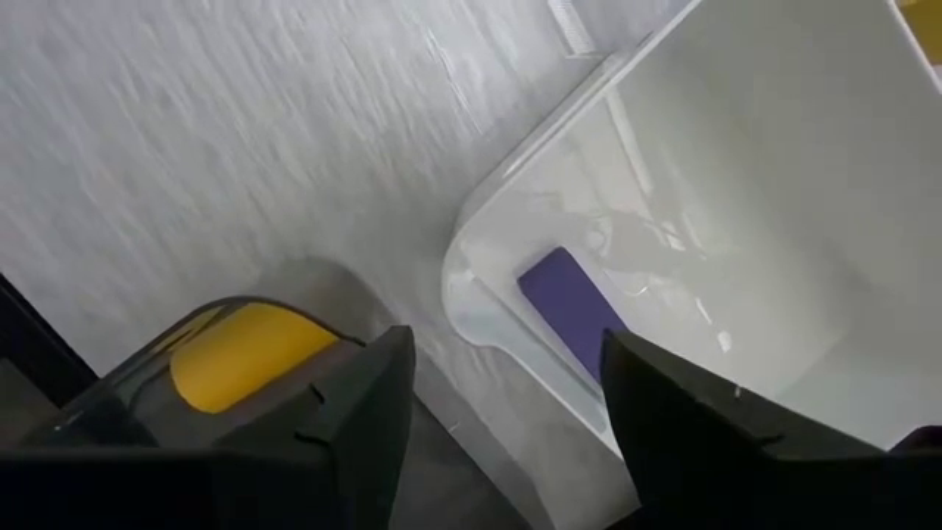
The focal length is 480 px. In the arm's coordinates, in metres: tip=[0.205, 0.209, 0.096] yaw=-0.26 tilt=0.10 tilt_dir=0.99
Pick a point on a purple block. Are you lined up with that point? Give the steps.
Purple block: at (574, 311)
Where the gripper would land: (487, 250)
Offset right in the picture ≈ 0.037 m
Offset up in the picture ≈ -0.024 m
Picture right, in the arm's axes = (cos(yaw), sin(yaw)) = (cos(-0.26), sin(-0.26)) = (0.966, -0.257)
Picture up, in the arm's axes = (-sin(yaw), cos(yaw)) = (0.257, 0.966)
Move = offset right × picture right + offset up × picture up = 0.037 × (0.966, -0.257) + (-0.024) × (0.257, 0.966) = (0.030, -0.033) m
New position = tip + move = (0.205, 0.209) + (0.030, -0.033) = (0.235, 0.176) m
Length of the move = √(0.030² + (-0.033)²) = 0.045 m
Lined up (within 0.02 m)? 0.045 ≥ 0.02, so no
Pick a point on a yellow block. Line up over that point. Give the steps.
Yellow block: at (243, 354)
Where the gripper would land: (487, 250)
Offset right in the picture ≈ -0.091 m
Offset up in the picture ≈ -0.029 m
Picture right, in the arm's axes = (cos(yaw), sin(yaw)) = (cos(-0.26), sin(-0.26)) = (0.966, -0.257)
Picture up, in the arm's axes = (-sin(yaw), cos(yaw)) = (0.257, 0.966)
Move = offset right × picture right + offset up × picture up = -0.091 × (0.966, -0.257) + (-0.029) × (0.257, 0.966) = (-0.095, -0.005) m
New position = tip + move = (0.205, 0.209) + (-0.095, -0.005) = (0.110, 0.204) m
Length of the move = √((-0.095)² + (-0.005)²) = 0.095 m
Already lined up (within 0.02 m)? 0.095 ≥ 0.02, so no
